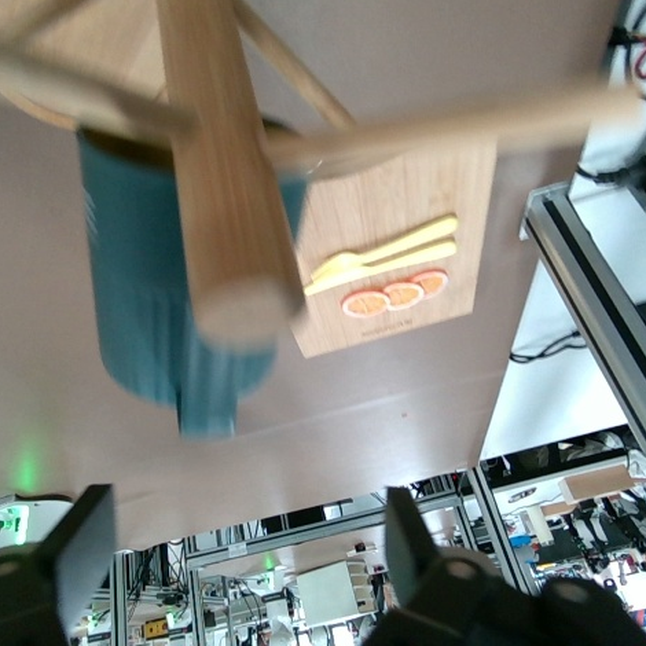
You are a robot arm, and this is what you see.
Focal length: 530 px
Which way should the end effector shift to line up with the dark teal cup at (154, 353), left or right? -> Left
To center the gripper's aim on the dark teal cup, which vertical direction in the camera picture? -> Up
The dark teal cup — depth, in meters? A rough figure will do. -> ~0.17 m
